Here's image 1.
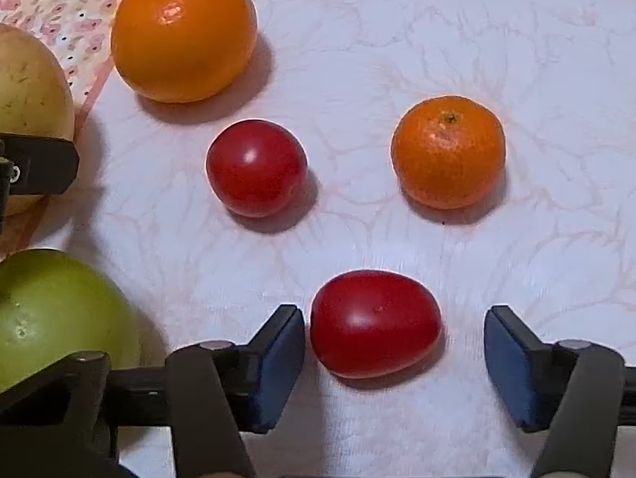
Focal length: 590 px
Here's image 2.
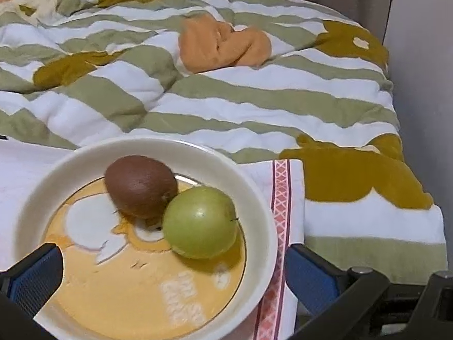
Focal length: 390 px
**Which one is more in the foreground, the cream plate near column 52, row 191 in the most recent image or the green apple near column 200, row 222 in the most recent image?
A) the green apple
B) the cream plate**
A) the green apple

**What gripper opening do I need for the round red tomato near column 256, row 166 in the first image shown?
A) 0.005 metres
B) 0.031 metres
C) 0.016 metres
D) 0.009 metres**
B) 0.031 metres

